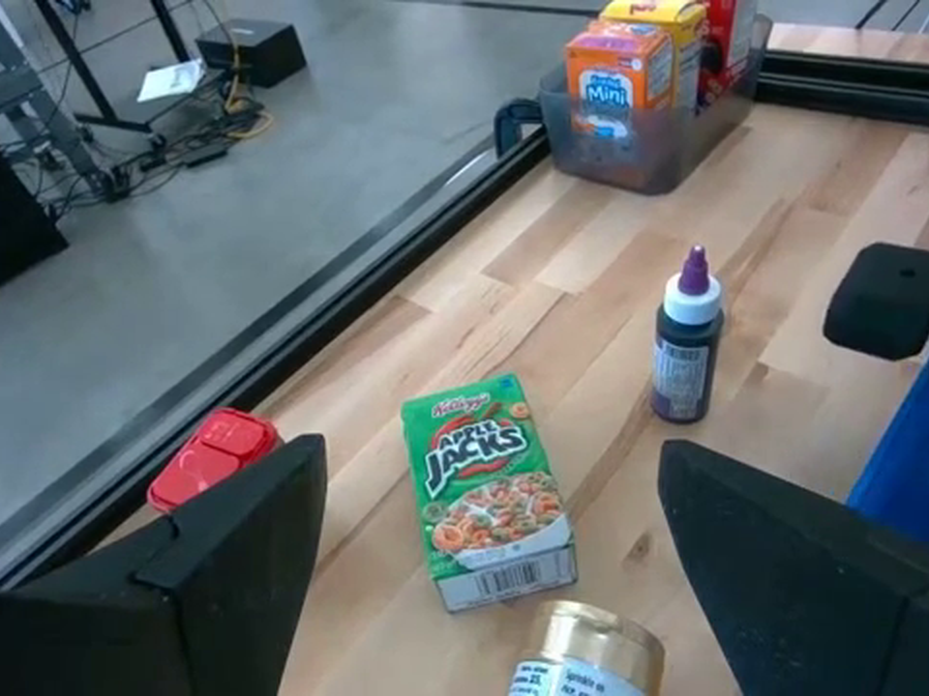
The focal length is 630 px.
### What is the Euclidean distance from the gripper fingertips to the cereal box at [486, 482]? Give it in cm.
22.8 centimeters

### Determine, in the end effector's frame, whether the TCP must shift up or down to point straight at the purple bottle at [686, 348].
Down

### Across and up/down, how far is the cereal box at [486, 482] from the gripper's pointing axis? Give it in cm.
Right: 1.5 centimeters, down: 12.2 centimeters

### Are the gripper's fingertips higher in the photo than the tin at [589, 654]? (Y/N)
Y

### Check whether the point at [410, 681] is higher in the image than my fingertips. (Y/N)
N

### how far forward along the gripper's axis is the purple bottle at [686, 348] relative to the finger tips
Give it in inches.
8.6 inches

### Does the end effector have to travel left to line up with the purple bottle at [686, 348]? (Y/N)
N

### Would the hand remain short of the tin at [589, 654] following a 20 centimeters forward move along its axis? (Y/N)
N

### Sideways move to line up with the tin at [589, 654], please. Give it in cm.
Right: 5.0 centimeters

